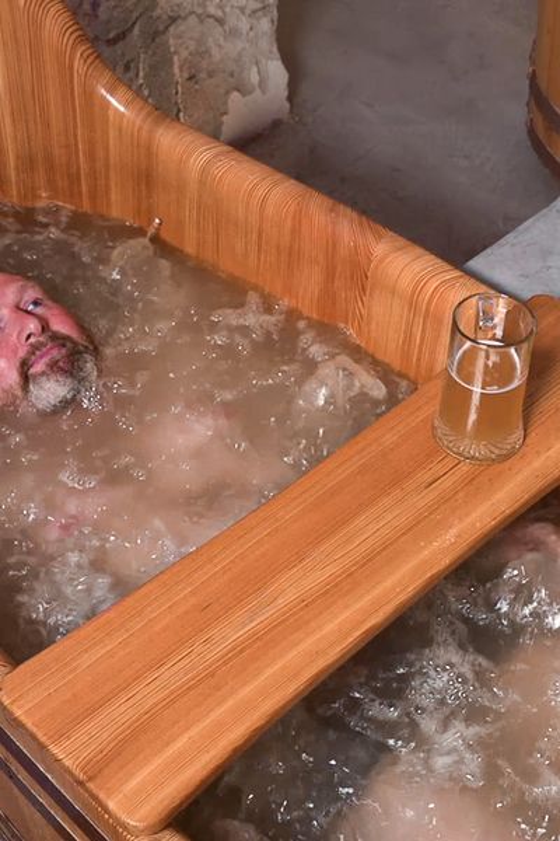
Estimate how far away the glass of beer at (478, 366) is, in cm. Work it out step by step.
Edges: (493, 291), (475, 461)
True size ≈ 20.4 cm
Size in the image = sqrt((493 - 475)^2 + (461 - 291)^2) = 171 px
Focal length ≈ 1200 px
Depth = focal length * true size / size in the image = 1200 * 20.4 / 171 = 143.2 cm
